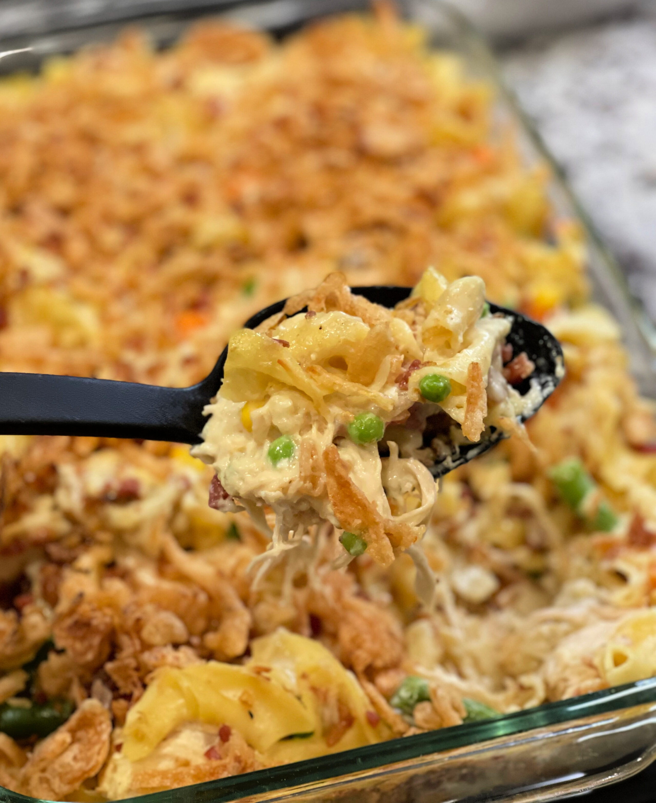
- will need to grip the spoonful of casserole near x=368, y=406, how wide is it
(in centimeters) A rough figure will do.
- 9 centimeters.
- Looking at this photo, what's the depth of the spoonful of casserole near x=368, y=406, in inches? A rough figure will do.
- 11 inches.
